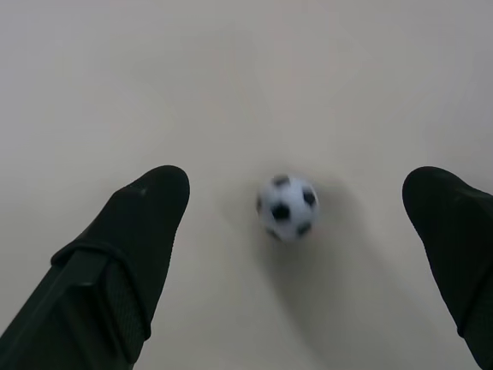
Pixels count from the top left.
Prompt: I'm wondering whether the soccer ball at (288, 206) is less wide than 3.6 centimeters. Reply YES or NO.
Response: YES

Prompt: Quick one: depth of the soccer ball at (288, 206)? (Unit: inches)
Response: 5 inches

